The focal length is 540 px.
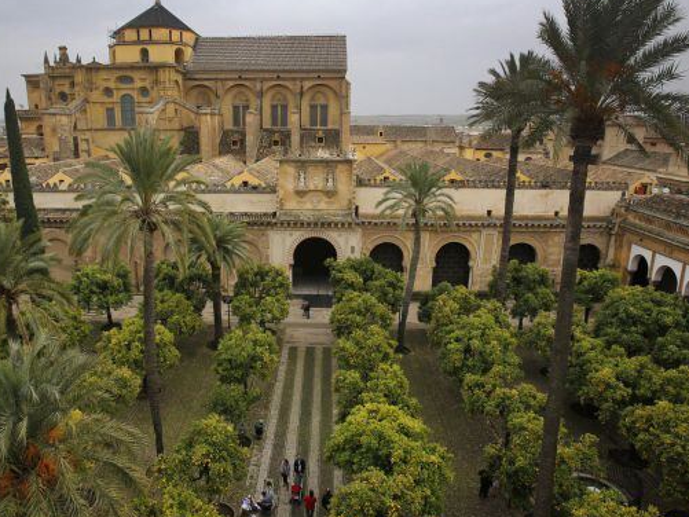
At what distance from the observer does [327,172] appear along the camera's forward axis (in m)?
30.6

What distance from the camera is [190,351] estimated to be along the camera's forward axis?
79.6 feet

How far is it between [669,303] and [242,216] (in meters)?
20.6

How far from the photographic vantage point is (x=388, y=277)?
26505mm

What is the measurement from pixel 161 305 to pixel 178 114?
25.1m

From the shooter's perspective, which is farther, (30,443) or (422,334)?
(422,334)

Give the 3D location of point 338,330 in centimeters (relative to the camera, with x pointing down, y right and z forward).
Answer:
(285, -27, 2169)

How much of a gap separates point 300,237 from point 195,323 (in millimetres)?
10522

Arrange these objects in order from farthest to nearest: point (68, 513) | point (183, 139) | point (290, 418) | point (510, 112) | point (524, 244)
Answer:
1. point (183, 139)
2. point (524, 244)
3. point (290, 418)
4. point (510, 112)
5. point (68, 513)

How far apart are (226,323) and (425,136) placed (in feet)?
179

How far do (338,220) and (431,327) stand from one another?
8168 mm

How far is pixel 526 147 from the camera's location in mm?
12609

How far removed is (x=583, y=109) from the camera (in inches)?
395

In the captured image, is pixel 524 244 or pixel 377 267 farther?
pixel 524 244

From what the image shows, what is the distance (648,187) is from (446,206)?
20.5 meters

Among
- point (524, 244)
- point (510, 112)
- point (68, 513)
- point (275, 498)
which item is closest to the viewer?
point (68, 513)

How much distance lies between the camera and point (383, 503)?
1084cm

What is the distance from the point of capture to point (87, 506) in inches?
333

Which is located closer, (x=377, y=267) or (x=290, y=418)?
(x=290, y=418)

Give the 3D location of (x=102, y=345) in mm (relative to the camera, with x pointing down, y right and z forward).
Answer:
(3091, -8592, 18594)

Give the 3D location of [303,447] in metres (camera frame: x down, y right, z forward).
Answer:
(5.99, -1.35, 17.34)

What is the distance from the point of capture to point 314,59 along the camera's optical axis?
46.8m

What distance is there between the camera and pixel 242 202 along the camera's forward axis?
3130 centimetres
